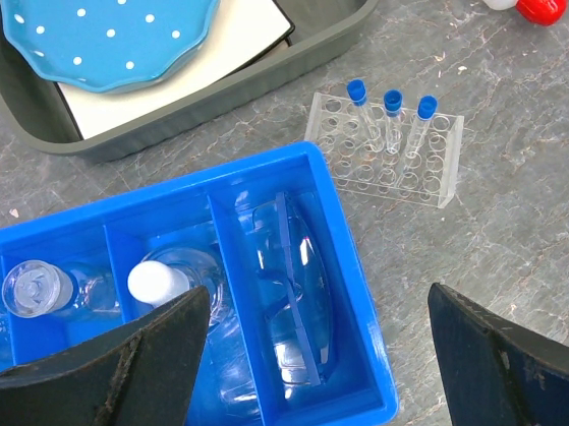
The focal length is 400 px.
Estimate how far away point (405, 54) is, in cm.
39.5
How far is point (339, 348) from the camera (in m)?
0.335
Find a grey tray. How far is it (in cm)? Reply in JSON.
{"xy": [38, 116], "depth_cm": 35.5}
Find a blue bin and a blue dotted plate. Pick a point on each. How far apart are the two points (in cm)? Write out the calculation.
Blue bin: pixel (203, 208), depth: about 32.7 cm
Blue dotted plate: pixel (99, 46), depth: about 34.9 cm
Offset across the image: about 17.7 cm
Depth offset = 34.9 - 32.7 = 2.2 cm
Straight-line distance = sqrt(offset across the image^2 + depth offset^2) = sqrt(17.7^2 + 2.2^2) = 17.8 cm
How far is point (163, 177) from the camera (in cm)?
37.6
